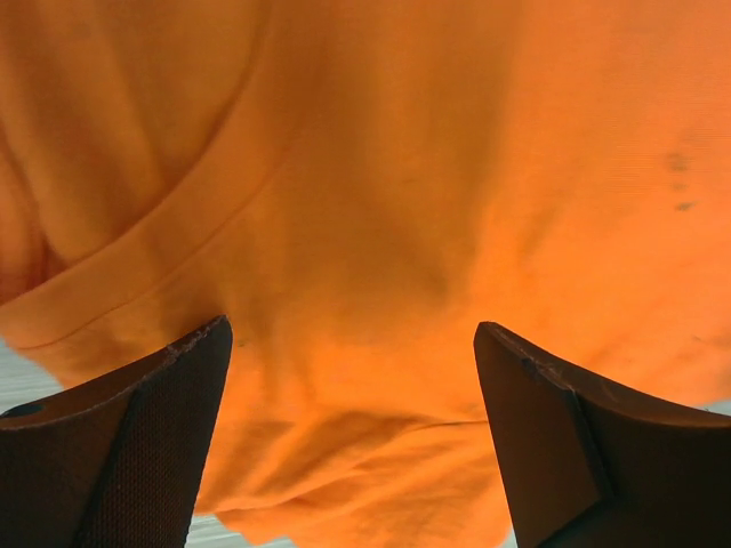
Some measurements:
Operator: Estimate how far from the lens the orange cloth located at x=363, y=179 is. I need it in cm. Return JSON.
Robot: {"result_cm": 13.5}
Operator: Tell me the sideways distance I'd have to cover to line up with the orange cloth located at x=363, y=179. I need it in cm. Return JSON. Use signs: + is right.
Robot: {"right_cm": 0.3}
